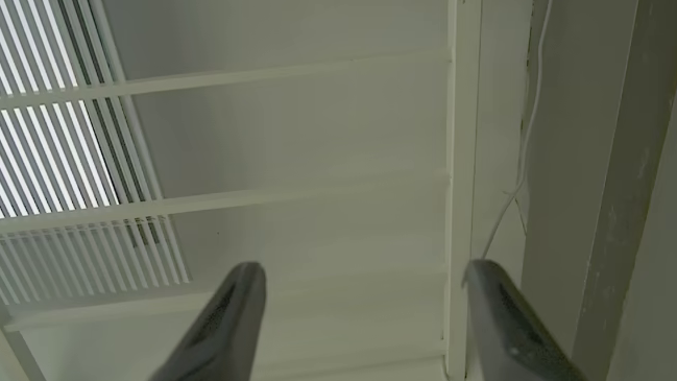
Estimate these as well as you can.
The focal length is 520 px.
Would the spot at pixel [356, 206] be farther from the viewpoint than the spot at pixel [523, 6]?
Yes.

Is the spot at pixel [605, 235] farther from the camera than the spot at pixel [484, 211]?
No.

From where this photo was taken, how far away is the spot at pixel [496, 323]? A rough figure will do. Answer in a sentence.
Its depth is about 8 centimeters.

